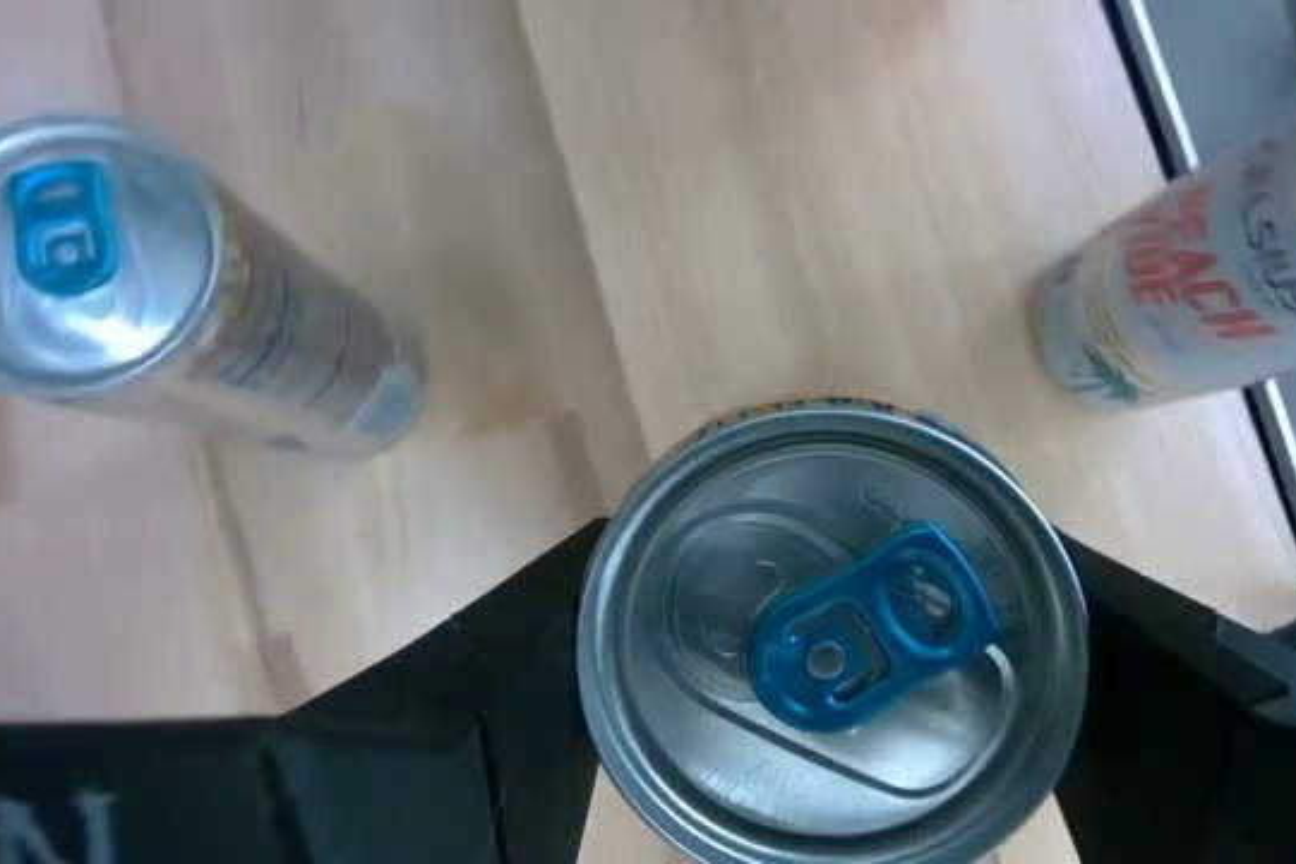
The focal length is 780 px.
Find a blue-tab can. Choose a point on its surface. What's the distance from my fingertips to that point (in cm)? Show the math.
Where the fingertips would meet: at (827, 557), depth ~ 10.9 cm
Blue-tab can: at (834, 615), depth ~ 7.8 cm
Ahead = object depth - fingertip depth = 7.8 - 10.9 = -3.1 cm
Right of the fingertips ~ -0.2 cm
Down from the fingertips ~ 0.1 cm
Distance = sqrt(ahead**2 + right**2 + down**2) = sqrt((-3.1)**2 + (-0.2)**2 + 0.1**2) = 3.1 cm
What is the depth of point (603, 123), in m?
0.243
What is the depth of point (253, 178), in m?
0.270
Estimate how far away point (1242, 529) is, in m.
0.253
